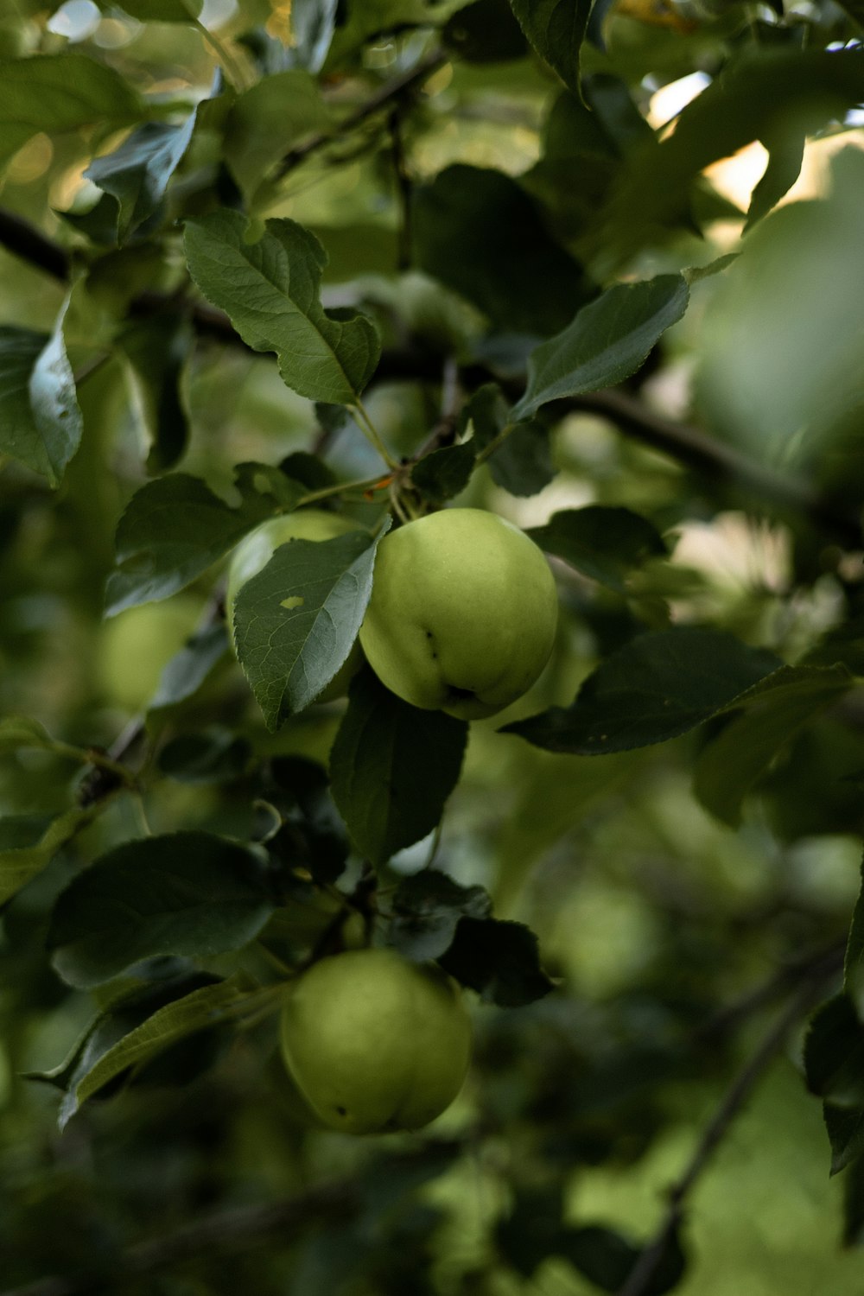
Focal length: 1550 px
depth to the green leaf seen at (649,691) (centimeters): 48.2
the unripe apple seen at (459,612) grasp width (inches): 2.2
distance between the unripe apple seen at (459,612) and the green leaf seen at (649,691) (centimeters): 9.1
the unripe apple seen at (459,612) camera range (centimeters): 41.9
